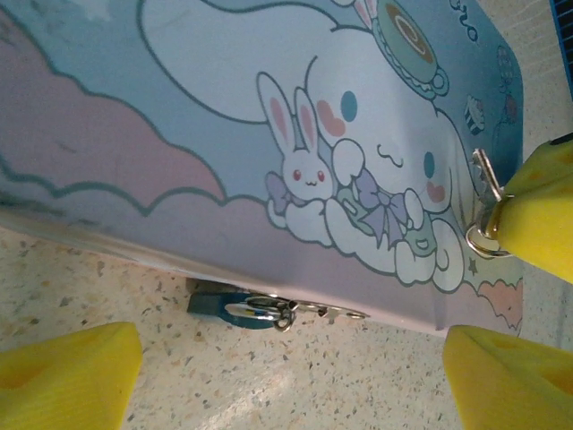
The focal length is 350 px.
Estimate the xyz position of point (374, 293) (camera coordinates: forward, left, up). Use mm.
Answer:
(81, -20, -18)

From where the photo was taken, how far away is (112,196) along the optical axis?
5.0cm

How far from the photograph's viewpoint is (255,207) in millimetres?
64

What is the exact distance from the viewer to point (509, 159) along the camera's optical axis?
0.135 meters

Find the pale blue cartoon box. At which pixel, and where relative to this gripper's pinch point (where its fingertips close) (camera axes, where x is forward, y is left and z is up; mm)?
(179,116), offset (-35, 19, 51)

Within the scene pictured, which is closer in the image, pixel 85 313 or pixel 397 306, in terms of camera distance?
pixel 397 306

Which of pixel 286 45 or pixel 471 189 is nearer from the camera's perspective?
pixel 286 45

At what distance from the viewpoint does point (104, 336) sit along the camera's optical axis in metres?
0.080

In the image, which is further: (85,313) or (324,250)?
(85,313)

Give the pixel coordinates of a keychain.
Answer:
(235, 308)

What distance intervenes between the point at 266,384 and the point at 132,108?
127mm

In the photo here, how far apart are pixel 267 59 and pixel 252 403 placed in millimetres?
128

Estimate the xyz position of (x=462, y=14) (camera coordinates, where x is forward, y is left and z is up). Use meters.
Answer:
(0.126, -0.064, 0.073)

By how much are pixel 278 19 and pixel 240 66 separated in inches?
0.65

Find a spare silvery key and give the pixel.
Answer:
(350, 314)

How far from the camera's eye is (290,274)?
67mm

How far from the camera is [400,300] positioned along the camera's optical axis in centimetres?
8.6

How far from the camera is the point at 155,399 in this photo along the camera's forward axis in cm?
11.8

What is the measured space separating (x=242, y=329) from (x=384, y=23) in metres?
0.118

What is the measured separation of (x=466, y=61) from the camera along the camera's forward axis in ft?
0.405
